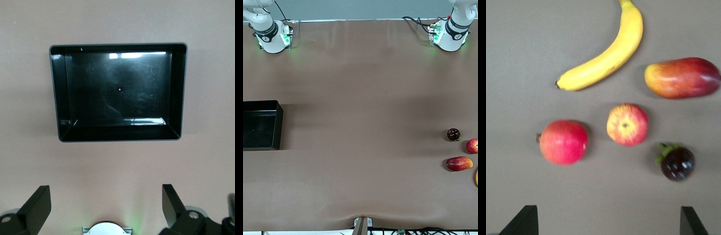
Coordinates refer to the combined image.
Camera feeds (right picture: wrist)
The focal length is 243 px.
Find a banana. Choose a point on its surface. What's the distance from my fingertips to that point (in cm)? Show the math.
Where the fingertips would meet: at (609, 219), depth ≈ 16.4 cm
Banana: at (607, 54), depth ≈ 39.0 cm
Ahead = object depth − fingertip depth = 39.0 − 16.4 = 22.6 cm
Right of the fingertips ≈ -1.7 cm
Down from the fingertips ≈ -18.1 cm
Total distance = √(ahead² + right² + down²) = √(22.6² + (-1.7)² + (-18.1)²) = 29.0 cm
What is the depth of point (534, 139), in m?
0.46
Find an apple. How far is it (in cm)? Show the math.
Pixel: (627, 125)
Opposite edges: (606, 121), (648, 128)
Span in pixels = √((648 − 606)² + (128 − 121)²) = 43 px
Physical span ≈ 6.6 cm
Distance = focal length × physical span ÷ span in pixels = 243 × 6.6 ÷ 43 = 37.3 cm
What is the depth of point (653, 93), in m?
0.43
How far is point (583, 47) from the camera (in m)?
0.43
